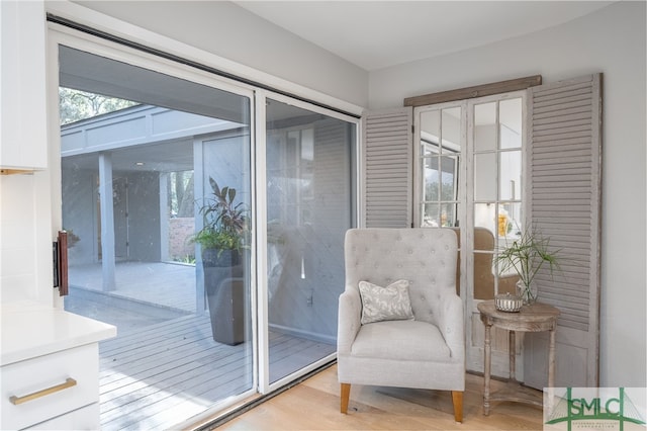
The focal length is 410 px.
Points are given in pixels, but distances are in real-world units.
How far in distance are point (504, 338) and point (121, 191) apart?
2743 mm

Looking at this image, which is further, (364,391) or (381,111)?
(381,111)

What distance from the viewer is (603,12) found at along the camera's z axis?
2539 mm

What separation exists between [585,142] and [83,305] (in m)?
2.98

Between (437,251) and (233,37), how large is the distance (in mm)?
1937

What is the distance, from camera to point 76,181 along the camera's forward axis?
5.97ft

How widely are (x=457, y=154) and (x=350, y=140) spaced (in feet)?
3.09

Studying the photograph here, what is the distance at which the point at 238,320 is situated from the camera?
8.58 feet

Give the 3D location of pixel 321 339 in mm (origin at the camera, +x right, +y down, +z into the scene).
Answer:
(-13, 1024, 3355)

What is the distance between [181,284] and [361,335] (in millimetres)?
1121

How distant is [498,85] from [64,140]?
9.06 ft

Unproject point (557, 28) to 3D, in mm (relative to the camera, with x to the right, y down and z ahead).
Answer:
(1589, -1266, 2754)

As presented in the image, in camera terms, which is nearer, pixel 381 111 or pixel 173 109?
pixel 173 109

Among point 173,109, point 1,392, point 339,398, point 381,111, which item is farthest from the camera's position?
point 381,111

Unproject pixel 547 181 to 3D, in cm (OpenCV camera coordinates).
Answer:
(150, -23, 271)

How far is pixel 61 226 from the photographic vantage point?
68.8 inches

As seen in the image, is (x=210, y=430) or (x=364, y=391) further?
(x=364, y=391)

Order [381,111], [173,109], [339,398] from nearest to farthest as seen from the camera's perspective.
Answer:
1. [173,109]
2. [339,398]
3. [381,111]

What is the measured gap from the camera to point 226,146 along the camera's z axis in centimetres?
251

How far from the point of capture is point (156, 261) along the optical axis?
2188 millimetres

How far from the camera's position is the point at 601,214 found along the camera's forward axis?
254cm

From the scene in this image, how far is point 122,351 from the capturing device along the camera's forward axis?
202 centimetres

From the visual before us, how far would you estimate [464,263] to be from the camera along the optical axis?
314 cm
